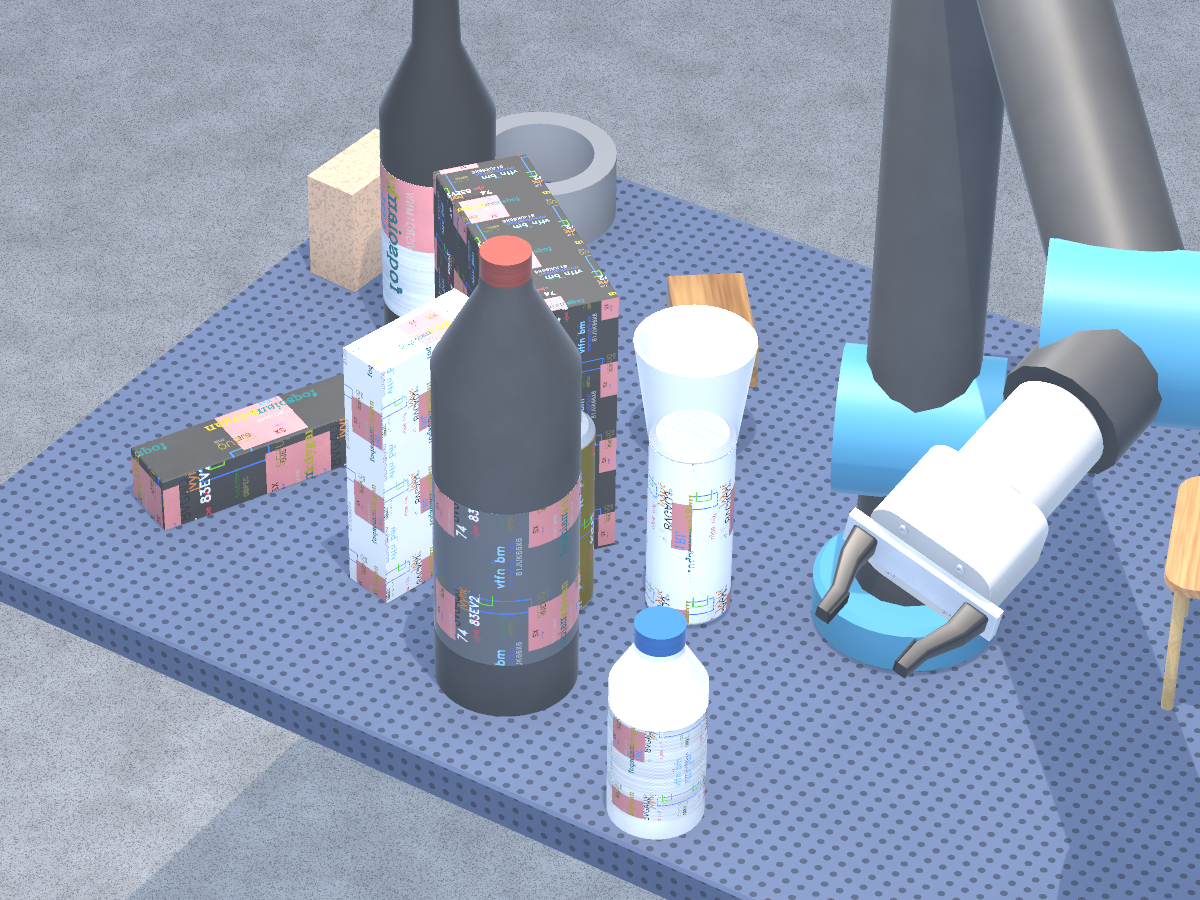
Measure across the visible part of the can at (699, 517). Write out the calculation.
Physical size ≈ 5.2 cm
Edges: (647, 515), (732, 519)
Apparent size = √((732 - 647)² + (519 - 515)²) = 85 px
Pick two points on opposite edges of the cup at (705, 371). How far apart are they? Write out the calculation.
Physical size ≈ 7.2 cm
Edges: (638, 371), (751, 372)
Apparent size = √((751 - 638)² + (372 - 371)²) = 113 px
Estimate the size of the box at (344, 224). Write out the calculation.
Physical size ≈ 9.4 cm
Edges: (343, 151), (346, 288)
Apparent size = √((346 - 343)² + (288 - 151)²) = 137 px
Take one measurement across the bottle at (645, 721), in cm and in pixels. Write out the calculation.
Physical size ≈ 5.7 cm
Edges: (608, 721), (707, 723)
Apparent size = √((707 - 608)² + (723 - 721)²) = 99 px
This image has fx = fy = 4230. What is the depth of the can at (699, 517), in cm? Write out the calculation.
Distance = focal length · physical size / apparent size = 4230 · 5.2 / 85 = 258.8 cm
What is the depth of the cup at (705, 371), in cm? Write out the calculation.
Distance = focal length · physical size / apparent size = 4230 · 7.2 / 113 = 269.5 cm
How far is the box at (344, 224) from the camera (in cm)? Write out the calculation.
Distance = focal length · physical size / apparent size = 4230 · 9.4 / 137 = 290.2 cm
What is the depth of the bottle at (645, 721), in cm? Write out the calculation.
Distance = focal length · physical size / apparent size = 4230 · 5.7 / 99 = 243.5 cm
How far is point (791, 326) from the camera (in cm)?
288.0
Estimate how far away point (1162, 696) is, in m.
2.562
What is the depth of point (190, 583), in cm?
265.1
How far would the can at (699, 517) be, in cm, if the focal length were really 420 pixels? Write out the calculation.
Distance = focal length · physical size / apparent size = 420 · 5.2 / 85 = 25.7 cm
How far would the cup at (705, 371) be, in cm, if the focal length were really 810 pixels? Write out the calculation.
Distance = focal length · physical size / apparent size = 810 · 7.2 / 113 = 51.6 cm
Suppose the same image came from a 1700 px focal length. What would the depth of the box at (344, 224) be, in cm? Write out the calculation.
Distance = focal length · physical size / apparent size = 1700 · 9.4 / 137 = 116.6 cm
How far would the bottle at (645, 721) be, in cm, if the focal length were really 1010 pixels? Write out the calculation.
Distance = focal length · physical size / apparent size = 1010 · 5.7 / 99 = 58.2 cm
